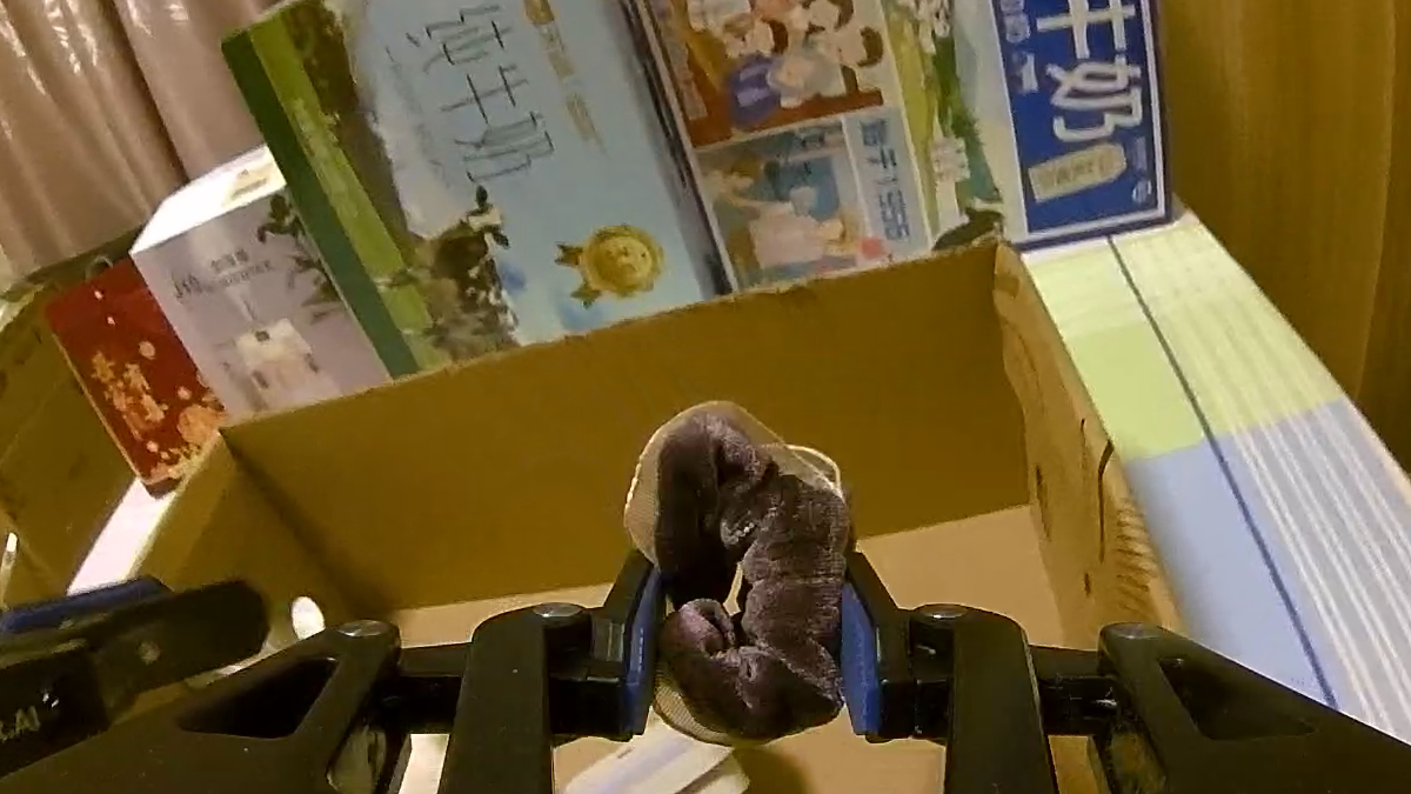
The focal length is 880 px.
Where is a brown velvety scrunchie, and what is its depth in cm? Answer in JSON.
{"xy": [737, 506], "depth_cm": 13.5}
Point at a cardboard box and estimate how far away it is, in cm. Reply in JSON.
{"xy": [437, 501], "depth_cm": 35.3}
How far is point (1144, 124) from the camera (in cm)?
44.9
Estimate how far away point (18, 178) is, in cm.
136.7
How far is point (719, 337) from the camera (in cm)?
30.4
